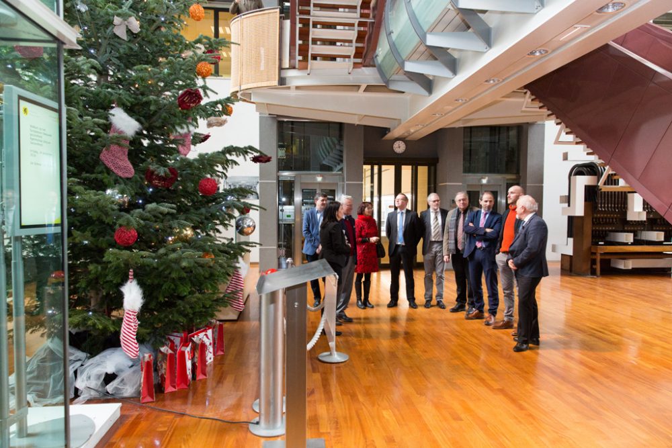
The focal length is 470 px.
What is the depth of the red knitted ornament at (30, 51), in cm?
195.2
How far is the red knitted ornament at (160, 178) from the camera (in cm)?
364.3
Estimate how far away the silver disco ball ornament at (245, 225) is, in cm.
540.6
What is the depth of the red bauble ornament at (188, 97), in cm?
355.7
